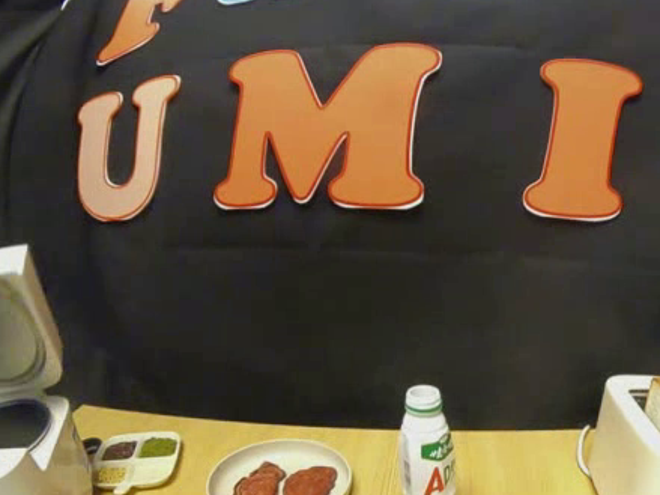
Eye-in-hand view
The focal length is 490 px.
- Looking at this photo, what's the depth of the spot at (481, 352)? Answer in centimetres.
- 72.8 centimetres
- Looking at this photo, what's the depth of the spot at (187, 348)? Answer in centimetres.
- 91.4 centimetres
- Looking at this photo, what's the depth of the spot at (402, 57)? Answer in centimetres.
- 71.8 centimetres
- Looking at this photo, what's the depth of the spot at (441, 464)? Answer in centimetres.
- 44.9 centimetres
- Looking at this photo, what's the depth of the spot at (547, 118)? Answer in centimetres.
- 66.1 centimetres
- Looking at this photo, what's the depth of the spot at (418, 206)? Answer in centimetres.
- 73.4 centimetres
